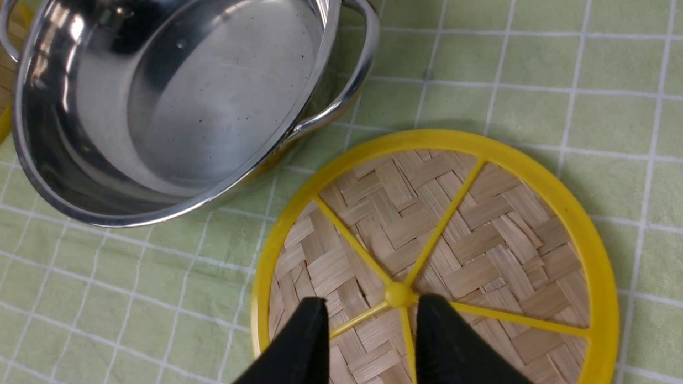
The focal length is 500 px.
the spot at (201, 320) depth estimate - 37.1cm
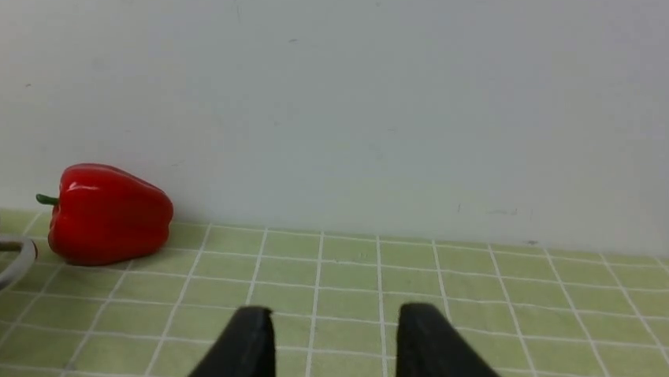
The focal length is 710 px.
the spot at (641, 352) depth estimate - 49.8cm
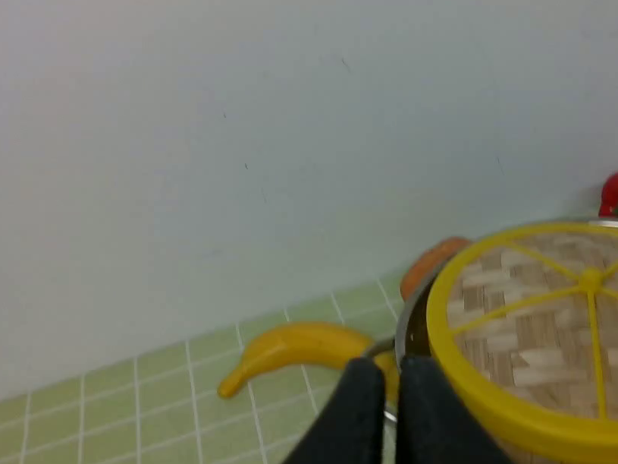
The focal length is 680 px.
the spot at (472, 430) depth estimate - 8.8cm
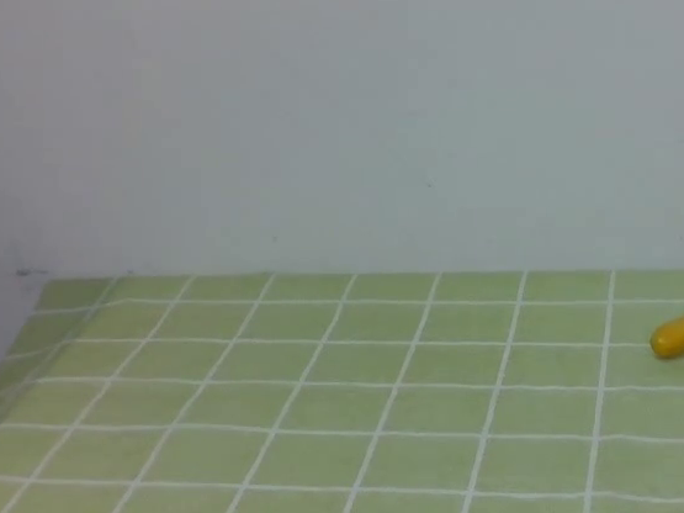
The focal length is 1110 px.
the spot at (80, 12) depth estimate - 59.2cm
